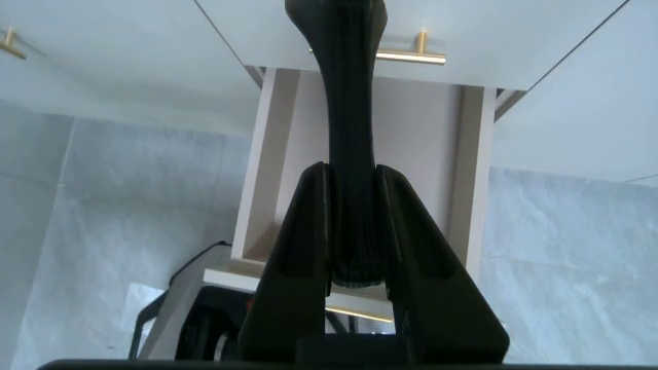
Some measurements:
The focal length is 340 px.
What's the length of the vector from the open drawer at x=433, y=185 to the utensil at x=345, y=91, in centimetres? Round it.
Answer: 55 centimetres.
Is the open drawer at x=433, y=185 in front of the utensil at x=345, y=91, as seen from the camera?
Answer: No.
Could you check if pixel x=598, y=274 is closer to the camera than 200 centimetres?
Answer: Yes.
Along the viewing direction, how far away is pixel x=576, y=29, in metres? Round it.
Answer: 0.32 metres.
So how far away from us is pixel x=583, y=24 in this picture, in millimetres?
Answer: 316 millimetres.
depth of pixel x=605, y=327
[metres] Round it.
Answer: 0.90 metres.
